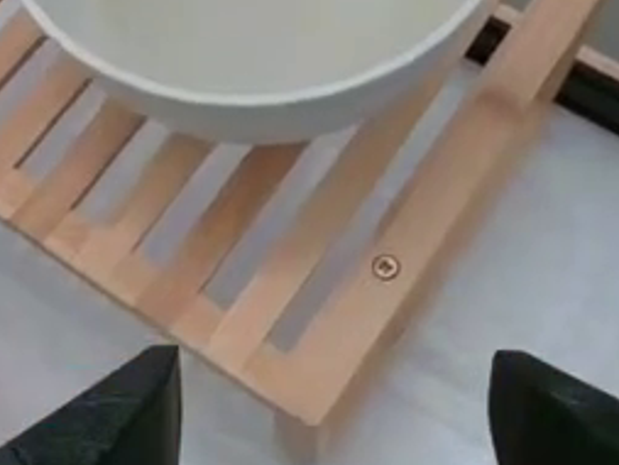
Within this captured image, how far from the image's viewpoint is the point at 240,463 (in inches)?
16.44

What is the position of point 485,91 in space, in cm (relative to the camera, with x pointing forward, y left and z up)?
(29.0, -6.3, 5.1)

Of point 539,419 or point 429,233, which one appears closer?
point 539,419

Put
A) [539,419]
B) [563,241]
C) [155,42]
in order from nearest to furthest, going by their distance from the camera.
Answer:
[539,419], [155,42], [563,241]

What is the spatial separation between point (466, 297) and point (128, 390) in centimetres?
37.8

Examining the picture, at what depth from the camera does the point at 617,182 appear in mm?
474

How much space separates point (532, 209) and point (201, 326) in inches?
10.69

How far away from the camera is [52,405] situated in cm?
42.9

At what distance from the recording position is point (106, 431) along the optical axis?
76mm

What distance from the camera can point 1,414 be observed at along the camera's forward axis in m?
0.427

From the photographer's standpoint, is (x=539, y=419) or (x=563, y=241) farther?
(x=563, y=241)

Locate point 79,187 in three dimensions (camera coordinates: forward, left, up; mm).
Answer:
(277, 82, 16)

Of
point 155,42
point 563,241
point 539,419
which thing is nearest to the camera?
point 539,419

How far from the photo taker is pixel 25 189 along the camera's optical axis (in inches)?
10.91

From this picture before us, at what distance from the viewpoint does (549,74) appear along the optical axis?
293 millimetres

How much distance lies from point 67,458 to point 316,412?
18.5cm

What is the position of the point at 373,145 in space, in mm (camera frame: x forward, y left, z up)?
(284, -22, 31)

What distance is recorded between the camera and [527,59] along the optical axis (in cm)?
29.4

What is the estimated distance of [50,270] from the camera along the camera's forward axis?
1.505 feet

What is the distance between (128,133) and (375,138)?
9.0 centimetres

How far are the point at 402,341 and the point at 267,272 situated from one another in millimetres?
192

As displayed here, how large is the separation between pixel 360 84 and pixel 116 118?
0.386 feet
